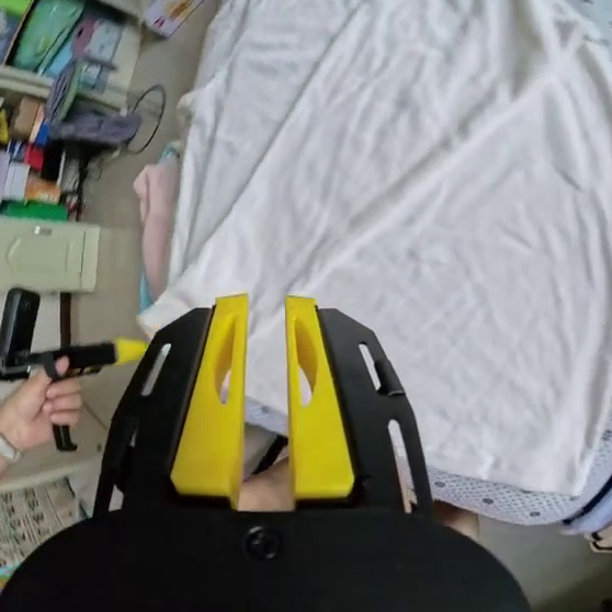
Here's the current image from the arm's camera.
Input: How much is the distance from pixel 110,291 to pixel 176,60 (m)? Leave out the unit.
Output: 1.285
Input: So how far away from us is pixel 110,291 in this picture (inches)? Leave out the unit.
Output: 60.4
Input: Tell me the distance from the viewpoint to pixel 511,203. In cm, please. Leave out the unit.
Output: 20.7
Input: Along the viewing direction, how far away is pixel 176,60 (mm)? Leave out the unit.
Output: 1156
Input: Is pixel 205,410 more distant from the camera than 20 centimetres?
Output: nope
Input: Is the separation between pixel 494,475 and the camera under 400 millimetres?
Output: yep
